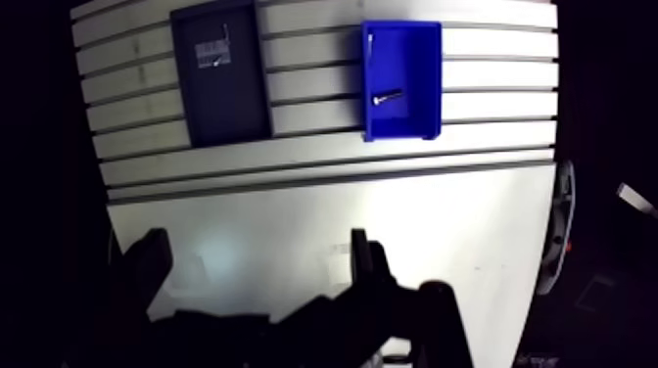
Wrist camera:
I'm wondering how far the surface at (x=414, y=216) is from the surface at (x=524, y=224). Measure in meters. A rough figure will do.
Answer:
0.21 meters.
Say whether the surface at (x=335, y=39) is located less than 0.27 meters from the camera that shot this.
Answer:
No.
Estimate depth: the surface at (x=530, y=334). Measure in meters. A rough figure will do.
Answer:
1.88 meters.
Work out which of the surface at (x=463, y=84) and the surface at (x=524, y=224) is closer to the camera.
Answer:
The surface at (x=463, y=84).
How distant is the surface at (x=530, y=334) from the surface at (x=463, y=84) in meters? A rough figure will do.
Answer:
1.96 meters.
Find out if the surface at (x=414, y=216) is farther than 0.2 meters from the camera
Answer:
Yes.
Quick check: how far is the surface at (x=410, y=224) from the surface at (x=335, y=39) in meters? A rough figure will do.
Answer:
0.31 meters.
